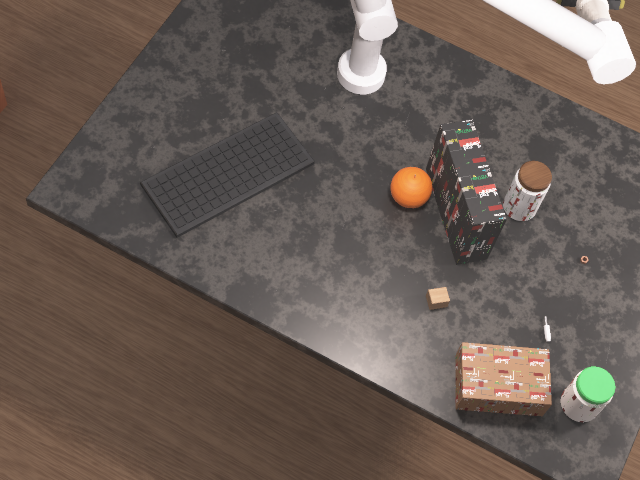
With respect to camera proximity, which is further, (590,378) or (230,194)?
(230,194)

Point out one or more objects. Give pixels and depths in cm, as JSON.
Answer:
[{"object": "keyboard", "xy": [226, 174], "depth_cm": 207.5}, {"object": "block", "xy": [437, 298], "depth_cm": 198.2}]

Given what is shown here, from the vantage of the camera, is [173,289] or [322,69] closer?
[322,69]

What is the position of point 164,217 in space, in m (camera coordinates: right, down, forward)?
(-0.281, -0.041, 2.027)

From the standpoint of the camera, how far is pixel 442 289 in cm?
199.1

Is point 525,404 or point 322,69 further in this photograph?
point 322,69

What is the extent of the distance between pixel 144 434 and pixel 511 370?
95.1 cm

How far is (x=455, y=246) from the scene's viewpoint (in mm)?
2033

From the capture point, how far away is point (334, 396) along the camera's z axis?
8.423 feet

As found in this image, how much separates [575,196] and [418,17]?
44.18 inches

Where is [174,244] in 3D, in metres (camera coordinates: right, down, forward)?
(-0.262, 0.008, 2.017)

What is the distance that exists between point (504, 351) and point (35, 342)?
116.8cm

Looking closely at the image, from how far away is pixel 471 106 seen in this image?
87.20 inches

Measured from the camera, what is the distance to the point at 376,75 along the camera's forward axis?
2187mm

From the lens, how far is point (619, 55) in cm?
185.6

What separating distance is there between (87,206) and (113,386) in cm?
63.3

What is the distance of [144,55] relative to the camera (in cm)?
220.3

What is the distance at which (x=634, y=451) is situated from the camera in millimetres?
2569
